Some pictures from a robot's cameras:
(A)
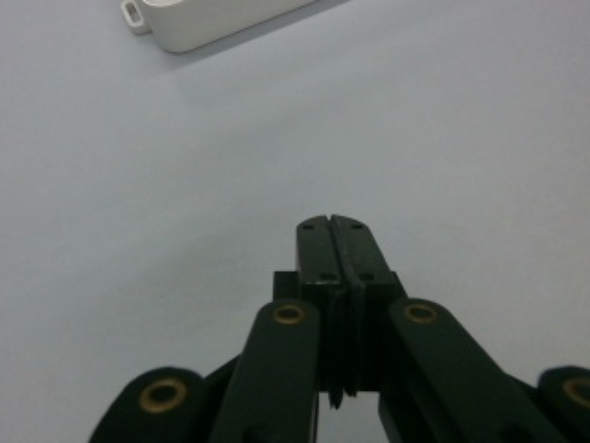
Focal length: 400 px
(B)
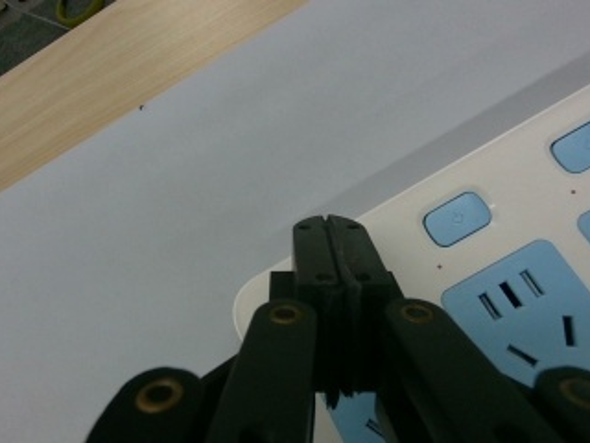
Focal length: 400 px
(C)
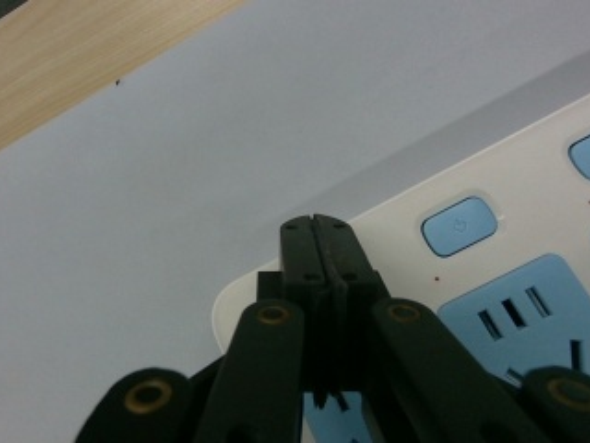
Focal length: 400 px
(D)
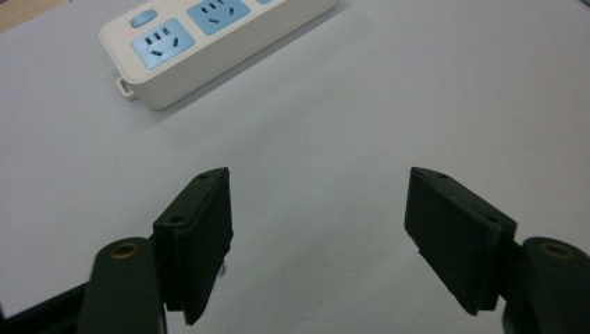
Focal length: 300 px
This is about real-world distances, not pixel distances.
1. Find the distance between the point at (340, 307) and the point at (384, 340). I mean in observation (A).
1.1cm.
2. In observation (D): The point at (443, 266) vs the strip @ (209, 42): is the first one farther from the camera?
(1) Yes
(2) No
2
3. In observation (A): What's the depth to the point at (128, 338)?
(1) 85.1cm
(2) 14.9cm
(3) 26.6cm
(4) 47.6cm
2
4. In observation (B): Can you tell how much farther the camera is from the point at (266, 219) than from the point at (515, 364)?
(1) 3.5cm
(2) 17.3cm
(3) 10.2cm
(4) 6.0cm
4
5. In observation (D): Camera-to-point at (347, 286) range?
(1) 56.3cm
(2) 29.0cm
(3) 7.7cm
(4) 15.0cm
4
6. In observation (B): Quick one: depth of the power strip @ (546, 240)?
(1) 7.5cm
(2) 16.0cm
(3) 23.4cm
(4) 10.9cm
4
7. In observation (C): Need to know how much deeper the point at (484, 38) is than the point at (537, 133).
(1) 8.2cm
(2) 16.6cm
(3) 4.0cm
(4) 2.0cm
3
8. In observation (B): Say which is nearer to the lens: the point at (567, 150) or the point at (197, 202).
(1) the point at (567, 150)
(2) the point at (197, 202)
1
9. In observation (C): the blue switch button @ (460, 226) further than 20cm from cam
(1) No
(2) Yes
1
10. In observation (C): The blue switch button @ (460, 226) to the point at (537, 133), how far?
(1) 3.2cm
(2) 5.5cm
1
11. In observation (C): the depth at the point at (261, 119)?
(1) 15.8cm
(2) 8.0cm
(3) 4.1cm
1
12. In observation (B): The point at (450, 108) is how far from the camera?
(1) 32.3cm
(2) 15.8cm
2
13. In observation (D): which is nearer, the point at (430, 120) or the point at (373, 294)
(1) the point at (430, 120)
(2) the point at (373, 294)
2
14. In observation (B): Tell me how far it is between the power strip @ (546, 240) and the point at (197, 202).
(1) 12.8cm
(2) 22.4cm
1
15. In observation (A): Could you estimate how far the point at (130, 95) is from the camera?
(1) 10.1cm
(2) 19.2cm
2
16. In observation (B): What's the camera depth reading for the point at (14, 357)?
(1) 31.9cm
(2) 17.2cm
2
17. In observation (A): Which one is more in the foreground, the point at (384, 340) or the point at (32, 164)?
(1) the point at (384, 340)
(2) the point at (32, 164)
1
